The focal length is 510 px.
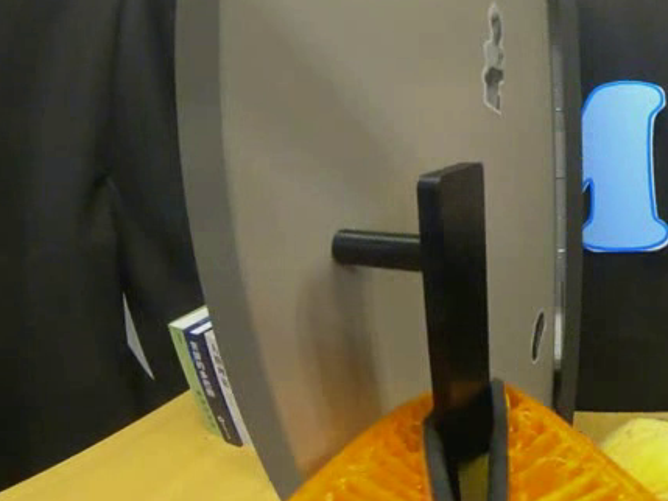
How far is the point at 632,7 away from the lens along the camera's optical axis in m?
0.67

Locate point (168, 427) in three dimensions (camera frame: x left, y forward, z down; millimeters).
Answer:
(205, 544, 235)

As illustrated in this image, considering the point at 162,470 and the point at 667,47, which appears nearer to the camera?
the point at 162,470

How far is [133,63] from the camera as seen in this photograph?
0.88 m

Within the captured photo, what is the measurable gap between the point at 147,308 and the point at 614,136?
0.95 meters

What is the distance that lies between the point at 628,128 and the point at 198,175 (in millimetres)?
829

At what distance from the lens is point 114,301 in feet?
3.08

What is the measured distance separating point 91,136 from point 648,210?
1023 mm

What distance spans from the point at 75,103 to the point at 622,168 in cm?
99.3

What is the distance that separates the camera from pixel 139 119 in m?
0.89

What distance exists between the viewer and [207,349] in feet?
1.55

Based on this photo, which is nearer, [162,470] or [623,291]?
[162,470]

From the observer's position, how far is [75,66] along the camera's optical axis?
0.82m

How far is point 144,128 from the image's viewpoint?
0.90 metres

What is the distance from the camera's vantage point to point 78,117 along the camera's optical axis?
846 mm

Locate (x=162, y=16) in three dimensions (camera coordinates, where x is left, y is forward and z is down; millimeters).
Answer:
(362, 849, -484)
